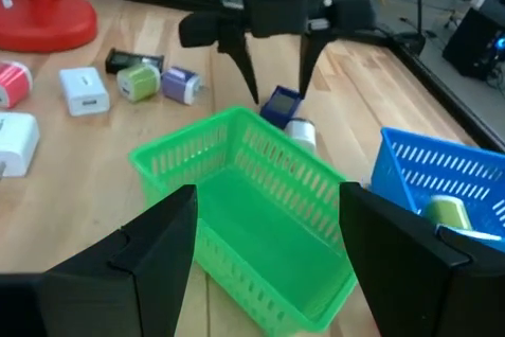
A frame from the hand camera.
Is the white charger at <1, 142> less than 50 centimeters away from the gripper tips or not? yep
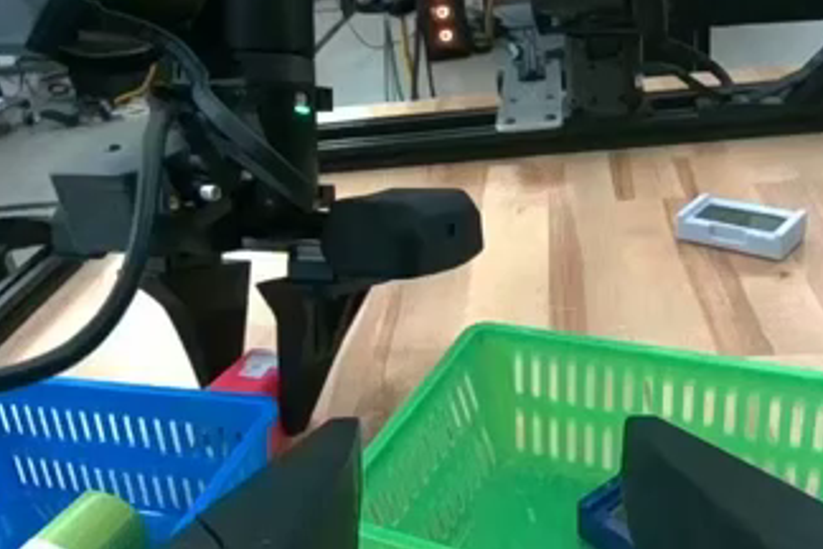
Is the green tray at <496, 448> less than 30 centimeters away from the gripper tips or not? yep
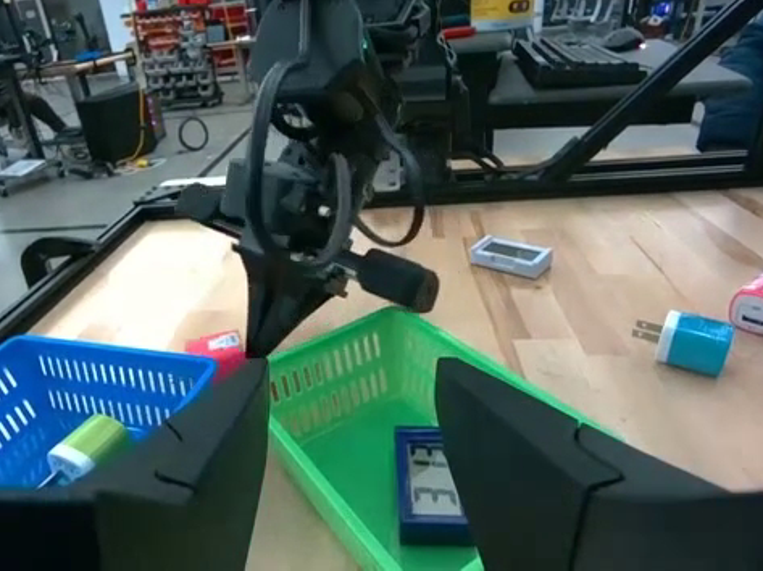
Is the blue clock less than 6.2 centimeters away from the gripper tips or not? nope
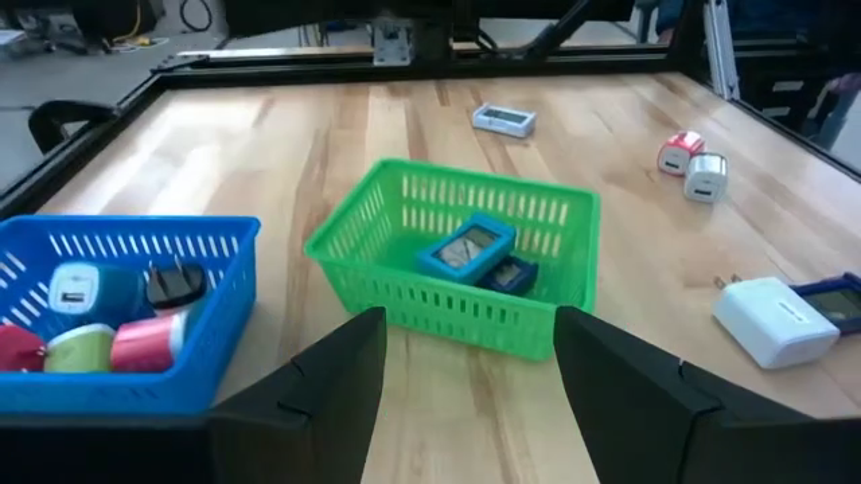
Is the blue tray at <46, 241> less than 51 centimeters away from the gripper tips or not? yep
